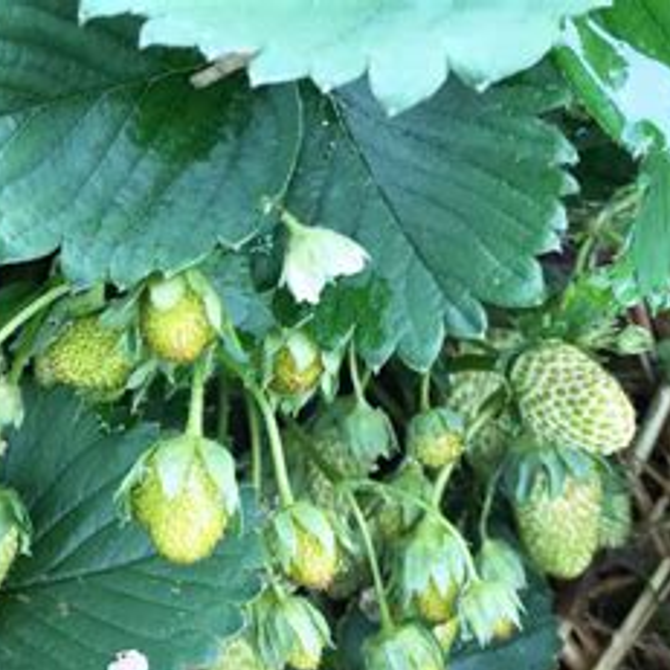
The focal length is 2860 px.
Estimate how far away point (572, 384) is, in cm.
57.4
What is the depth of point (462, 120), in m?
0.536
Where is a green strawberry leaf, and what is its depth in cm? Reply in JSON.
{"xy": [100, 569], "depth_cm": 55.4}
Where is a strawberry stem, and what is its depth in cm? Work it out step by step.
Pixel: (372, 564)
Endpoints: (349, 491), (390, 630)
Span in the image = sqrt((390 - 349)^2 + (630 - 491)^2) = 145 px
Physical span: about 2.9 cm
Distance from the camera = focal length * physical span / span in the image = 2860 * 2.9 / 145 = 57.2 cm
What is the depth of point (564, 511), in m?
0.609
